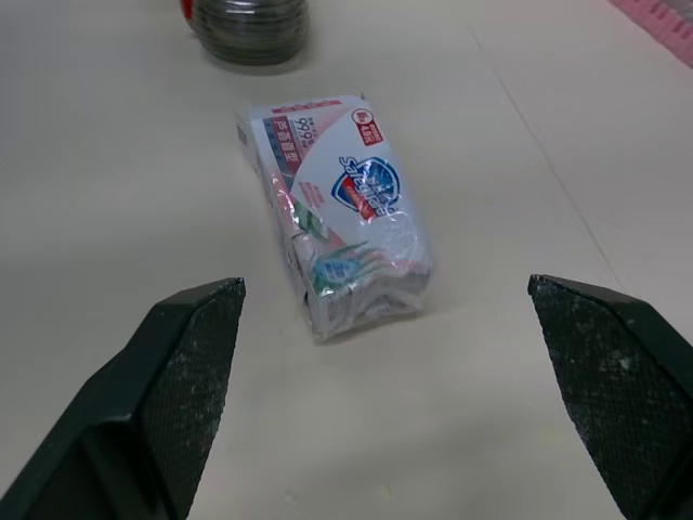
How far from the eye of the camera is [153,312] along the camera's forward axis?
72mm

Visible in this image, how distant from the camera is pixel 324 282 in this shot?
15.6cm

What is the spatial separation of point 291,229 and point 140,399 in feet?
0.376

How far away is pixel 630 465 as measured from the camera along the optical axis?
0.068 metres

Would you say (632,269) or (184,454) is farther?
(632,269)

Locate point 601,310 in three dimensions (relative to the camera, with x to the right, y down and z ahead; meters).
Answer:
(0.045, 0.009, 0.074)

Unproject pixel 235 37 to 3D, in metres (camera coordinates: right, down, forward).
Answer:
(-0.062, -0.122, 0.230)

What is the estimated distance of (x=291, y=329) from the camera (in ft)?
0.593

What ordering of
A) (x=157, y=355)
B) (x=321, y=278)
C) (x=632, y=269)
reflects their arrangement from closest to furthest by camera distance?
1. (x=157, y=355)
2. (x=321, y=278)
3. (x=632, y=269)

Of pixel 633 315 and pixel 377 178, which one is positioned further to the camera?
pixel 377 178

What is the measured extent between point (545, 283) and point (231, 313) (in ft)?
0.230

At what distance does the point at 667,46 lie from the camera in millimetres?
319

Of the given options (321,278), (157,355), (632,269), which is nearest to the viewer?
(157,355)

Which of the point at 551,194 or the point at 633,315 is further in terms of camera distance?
the point at 551,194

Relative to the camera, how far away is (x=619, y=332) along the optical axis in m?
0.070

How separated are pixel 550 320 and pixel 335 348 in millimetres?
101

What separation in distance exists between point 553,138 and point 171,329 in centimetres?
26.1

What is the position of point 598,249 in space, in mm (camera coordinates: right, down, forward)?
(131, -6, 221)

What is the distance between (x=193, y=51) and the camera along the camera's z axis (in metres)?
0.254

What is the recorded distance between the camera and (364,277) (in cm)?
15.9

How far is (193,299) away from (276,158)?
113 millimetres

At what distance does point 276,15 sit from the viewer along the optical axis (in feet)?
0.749

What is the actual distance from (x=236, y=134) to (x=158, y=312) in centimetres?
17.7
